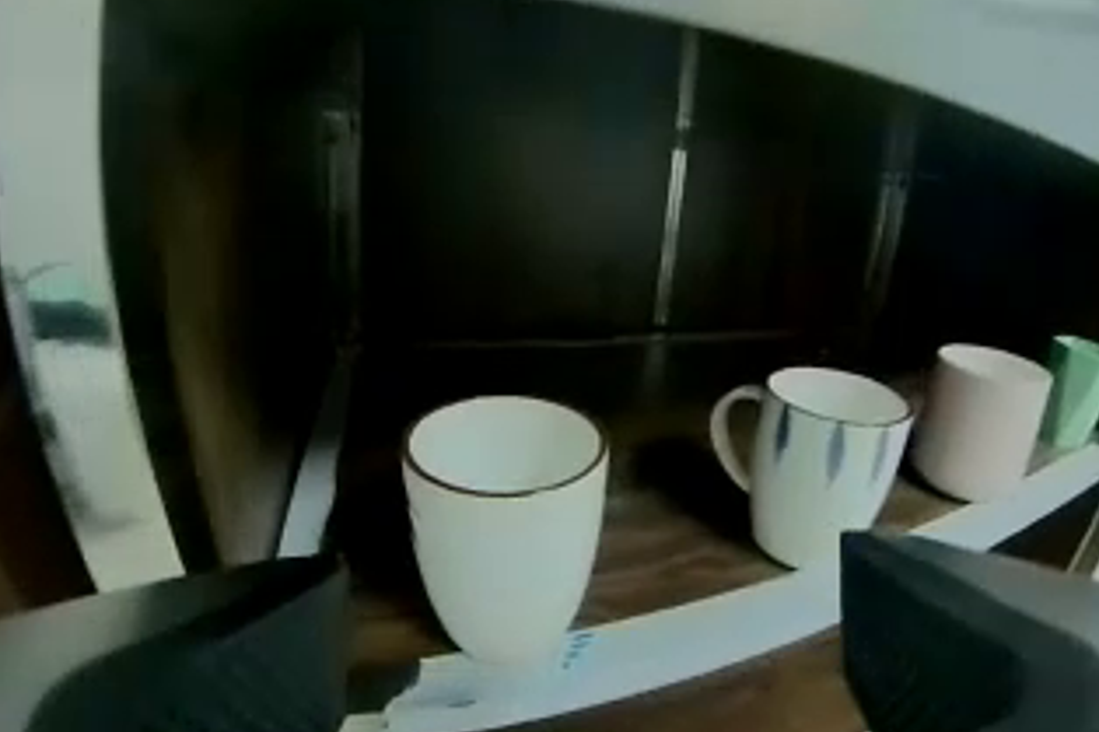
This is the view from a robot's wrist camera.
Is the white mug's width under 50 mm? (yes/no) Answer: No.
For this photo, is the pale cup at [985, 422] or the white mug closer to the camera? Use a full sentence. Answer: For the pale cup at [985, 422] versus the white mug, closer to the camera is the white mug.
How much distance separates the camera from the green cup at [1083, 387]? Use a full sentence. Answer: The green cup at [1083, 387] is at a depth of 375 mm.
